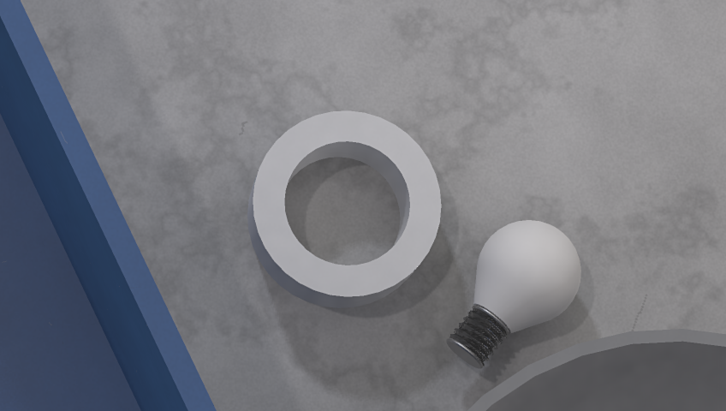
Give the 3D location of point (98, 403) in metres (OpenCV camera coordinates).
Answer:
(-0.067, 0.050, 0.626)

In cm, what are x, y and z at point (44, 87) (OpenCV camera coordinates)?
(-6.7, -2.5, 52.0)

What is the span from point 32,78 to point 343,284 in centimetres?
13.0

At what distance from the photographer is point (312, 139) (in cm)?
62.9

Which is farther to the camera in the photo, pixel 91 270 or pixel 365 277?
pixel 365 277

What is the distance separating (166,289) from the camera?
0.64 metres

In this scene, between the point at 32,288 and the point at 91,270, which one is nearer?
the point at 91,270

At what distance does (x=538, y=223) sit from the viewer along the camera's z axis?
630mm

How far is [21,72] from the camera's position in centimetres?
53.1

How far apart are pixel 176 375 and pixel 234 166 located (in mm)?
140

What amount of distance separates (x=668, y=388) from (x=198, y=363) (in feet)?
0.39

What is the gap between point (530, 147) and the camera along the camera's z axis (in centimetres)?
65.5

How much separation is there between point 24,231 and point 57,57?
0.05 meters

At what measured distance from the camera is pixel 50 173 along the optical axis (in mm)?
572

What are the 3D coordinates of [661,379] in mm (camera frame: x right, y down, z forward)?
(73, 43, 609)

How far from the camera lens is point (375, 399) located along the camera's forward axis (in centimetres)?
63.7

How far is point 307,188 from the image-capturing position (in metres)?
0.65

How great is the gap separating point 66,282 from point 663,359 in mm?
153

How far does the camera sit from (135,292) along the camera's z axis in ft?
1.69

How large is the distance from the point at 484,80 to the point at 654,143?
0.158 feet
